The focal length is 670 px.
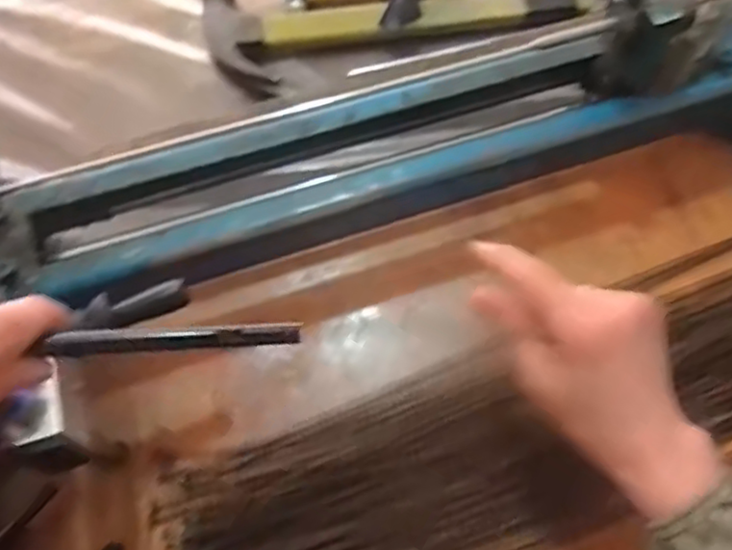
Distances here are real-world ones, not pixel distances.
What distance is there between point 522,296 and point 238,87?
361mm

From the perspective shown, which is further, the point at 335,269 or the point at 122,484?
the point at 335,269

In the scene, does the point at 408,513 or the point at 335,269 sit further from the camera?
the point at 335,269

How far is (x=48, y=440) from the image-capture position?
33.3cm

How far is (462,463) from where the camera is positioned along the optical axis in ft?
1.407

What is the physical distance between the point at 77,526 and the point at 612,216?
0.425 metres

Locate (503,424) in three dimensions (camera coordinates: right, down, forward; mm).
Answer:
(92, 99, 428)

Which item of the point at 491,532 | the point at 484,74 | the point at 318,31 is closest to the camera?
the point at 491,532

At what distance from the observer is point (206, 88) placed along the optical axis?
1.932ft

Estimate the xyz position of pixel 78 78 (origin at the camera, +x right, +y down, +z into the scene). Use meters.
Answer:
(-0.233, -0.161, 0.603)

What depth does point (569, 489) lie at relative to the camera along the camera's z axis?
0.410 metres

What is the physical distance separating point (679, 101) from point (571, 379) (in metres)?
0.253

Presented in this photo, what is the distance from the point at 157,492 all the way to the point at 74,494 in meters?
0.050

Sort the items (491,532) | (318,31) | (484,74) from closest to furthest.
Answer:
(491,532)
(484,74)
(318,31)

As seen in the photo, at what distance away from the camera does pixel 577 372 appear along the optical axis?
30.8 centimetres

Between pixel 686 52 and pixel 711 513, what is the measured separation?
310 millimetres

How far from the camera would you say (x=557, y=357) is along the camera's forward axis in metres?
0.313

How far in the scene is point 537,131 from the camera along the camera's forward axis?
457 millimetres

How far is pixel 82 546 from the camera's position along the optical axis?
1.395 feet

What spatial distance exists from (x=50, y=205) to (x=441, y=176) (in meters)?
0.245

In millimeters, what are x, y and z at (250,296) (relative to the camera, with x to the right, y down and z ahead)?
(-80, 17, 499)

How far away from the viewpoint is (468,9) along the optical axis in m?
0.581

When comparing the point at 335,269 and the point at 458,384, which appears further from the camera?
the point at 335,269
